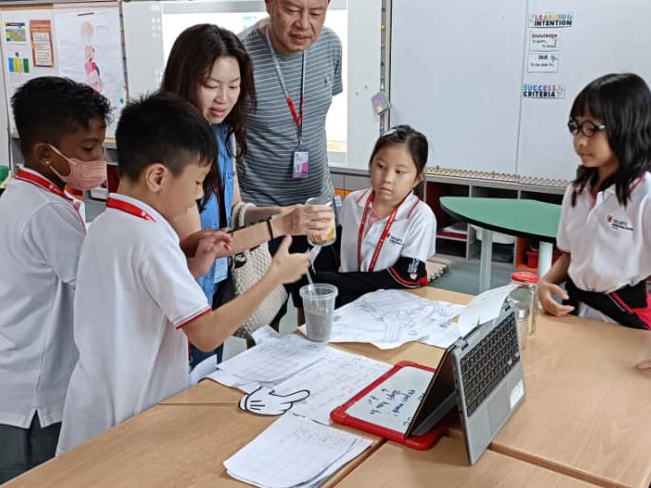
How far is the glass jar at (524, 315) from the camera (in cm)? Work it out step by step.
Endpoints: (522, 271), (521, 349)
Physical span ≈ 19.5 cm
Apparent span = sqrt((522 - 521)^2 + (349 - 271)^2) = 78 px
Focal length ≈ 640 px
Distance = focal length * physical span / apparent span = 640 * 19.5 / 78 = 160.0 cm
